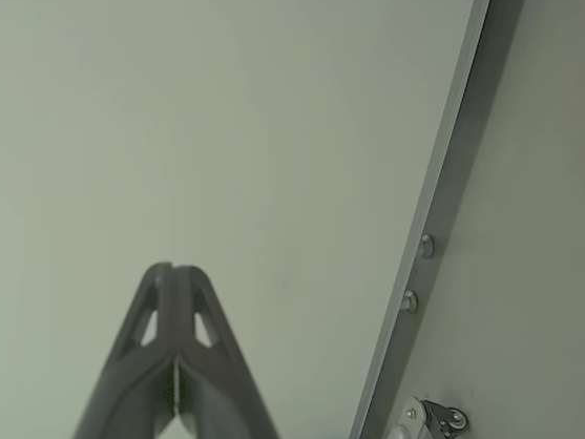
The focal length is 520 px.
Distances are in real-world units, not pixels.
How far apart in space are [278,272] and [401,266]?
0.601ft

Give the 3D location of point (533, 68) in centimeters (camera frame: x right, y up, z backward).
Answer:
(27.5, 17.7, -69.5)

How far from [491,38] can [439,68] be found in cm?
11.5

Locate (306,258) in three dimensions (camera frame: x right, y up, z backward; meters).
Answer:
(0.017, -0.057, -0.766)

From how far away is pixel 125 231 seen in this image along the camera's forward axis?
663 millimetres

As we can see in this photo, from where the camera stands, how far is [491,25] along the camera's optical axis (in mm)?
760

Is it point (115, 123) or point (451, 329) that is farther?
point (451, 329)

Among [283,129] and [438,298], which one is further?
[438,298]

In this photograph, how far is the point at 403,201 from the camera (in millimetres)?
764

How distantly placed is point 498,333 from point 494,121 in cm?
27.6

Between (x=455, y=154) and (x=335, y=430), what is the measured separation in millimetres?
507

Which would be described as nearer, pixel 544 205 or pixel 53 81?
pixel 53 81

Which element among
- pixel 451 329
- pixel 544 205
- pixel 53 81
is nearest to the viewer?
pixel 53 81

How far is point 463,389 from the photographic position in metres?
0.810

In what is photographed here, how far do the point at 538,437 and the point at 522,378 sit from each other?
68mm

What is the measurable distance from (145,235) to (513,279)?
18.40 inches

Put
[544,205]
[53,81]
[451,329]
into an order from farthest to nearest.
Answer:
[451,329] → [544,205] → [53,81]

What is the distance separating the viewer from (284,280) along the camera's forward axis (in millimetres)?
773

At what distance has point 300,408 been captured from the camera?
35.59 inches

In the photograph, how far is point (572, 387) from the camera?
2.094ft

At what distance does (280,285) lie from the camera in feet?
2.536

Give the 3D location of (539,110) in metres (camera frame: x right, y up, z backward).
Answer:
(0.278, 0.125, -0.685)

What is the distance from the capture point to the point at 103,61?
564mm
